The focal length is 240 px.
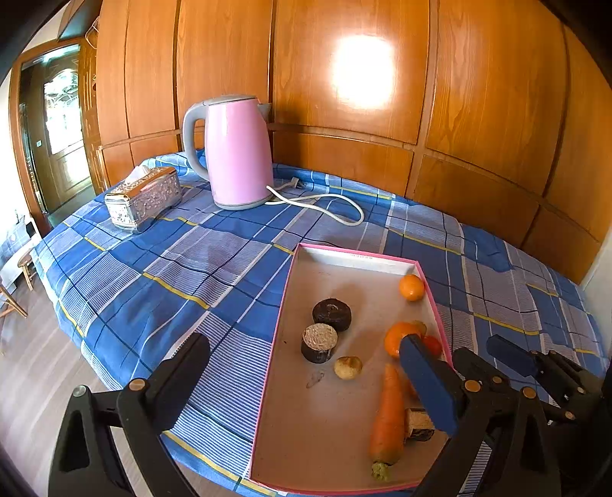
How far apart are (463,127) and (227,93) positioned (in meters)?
0.621

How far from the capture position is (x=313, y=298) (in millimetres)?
297

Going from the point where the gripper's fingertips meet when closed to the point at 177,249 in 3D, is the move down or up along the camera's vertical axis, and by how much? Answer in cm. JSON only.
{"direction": "up", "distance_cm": 6.4}

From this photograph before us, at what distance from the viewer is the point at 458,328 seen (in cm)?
26.7

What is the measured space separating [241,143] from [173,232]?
22.0 cm

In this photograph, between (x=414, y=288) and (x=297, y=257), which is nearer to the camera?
(x=414, y=288)

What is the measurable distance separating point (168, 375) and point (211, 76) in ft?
2.502

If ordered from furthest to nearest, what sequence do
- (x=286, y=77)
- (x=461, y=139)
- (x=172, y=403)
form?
(x=286, y=77) → (x=461, y=139) → (x=172, y=403)

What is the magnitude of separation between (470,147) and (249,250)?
1.743 feet

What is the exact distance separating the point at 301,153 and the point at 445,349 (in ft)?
1.781

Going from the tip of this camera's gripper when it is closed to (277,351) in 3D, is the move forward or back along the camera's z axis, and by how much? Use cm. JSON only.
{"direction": "forward", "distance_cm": 9.5}

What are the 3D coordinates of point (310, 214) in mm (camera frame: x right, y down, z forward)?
(14, -105, 467)

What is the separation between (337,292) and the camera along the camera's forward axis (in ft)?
1.005

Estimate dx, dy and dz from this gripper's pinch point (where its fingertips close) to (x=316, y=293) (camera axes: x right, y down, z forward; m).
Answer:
(0.016, 0.000, 0.172)

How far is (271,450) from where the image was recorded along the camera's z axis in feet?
0.504

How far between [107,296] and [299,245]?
1.046 ft

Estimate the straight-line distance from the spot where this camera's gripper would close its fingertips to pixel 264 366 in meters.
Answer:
0.124

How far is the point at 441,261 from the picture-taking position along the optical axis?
15.14 inches

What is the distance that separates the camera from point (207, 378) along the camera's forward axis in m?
0.208

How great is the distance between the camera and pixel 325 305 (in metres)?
0.259

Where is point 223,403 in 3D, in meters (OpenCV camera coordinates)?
(-0.077, 0.132, 0.189)

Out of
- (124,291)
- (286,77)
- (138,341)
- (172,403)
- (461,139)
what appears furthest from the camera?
(286,77)

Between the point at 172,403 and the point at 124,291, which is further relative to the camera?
the point at 124,291

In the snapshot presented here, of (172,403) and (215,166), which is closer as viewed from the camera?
(172,403)

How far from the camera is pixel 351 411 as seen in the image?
18.8 cm

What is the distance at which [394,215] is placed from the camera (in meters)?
0.477

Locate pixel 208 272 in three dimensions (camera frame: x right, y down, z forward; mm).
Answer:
(-140, 8, 325)
